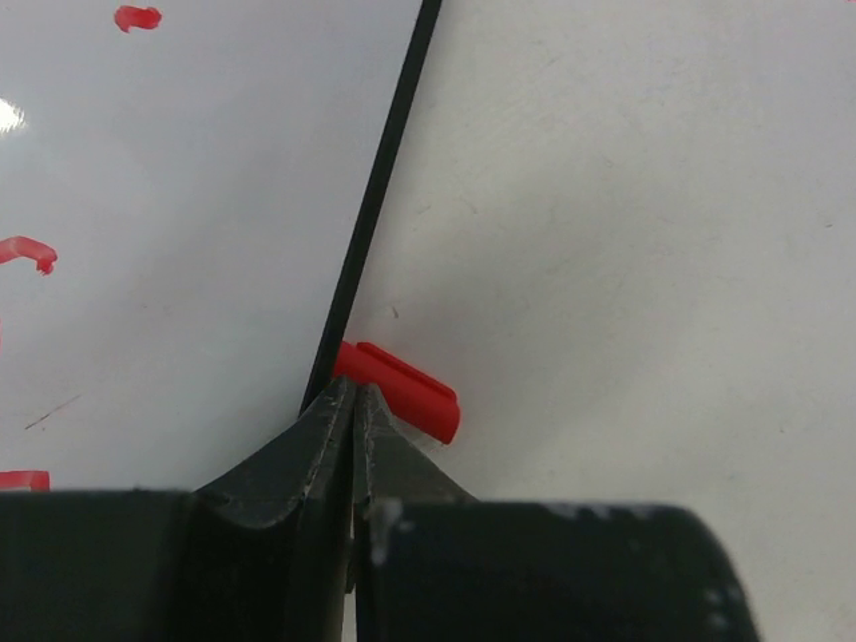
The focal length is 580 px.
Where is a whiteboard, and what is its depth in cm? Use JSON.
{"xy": [138, 161], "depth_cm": 15.8}
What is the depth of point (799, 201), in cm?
18.1
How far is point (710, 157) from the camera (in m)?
0.178
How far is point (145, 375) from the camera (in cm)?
15.9
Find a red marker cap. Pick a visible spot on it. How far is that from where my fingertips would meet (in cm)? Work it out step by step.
Where the fingertips would meet: at (354, 394), depth ≈ 14.9 cm
Red marker cap: at (421, 400), depth ≈ 16.2 cm
Forward = object depth - fingertip depth = 16.2 - 14.9 = 1.3 cm
Right of the fingertips ≈ 1.8 cm
Down from the fingertips ≈ 0.3 cm
Distance = √(forward² + right² + down²) = √(1.3² + 1.8² + 0.3²) = 2.2 cm
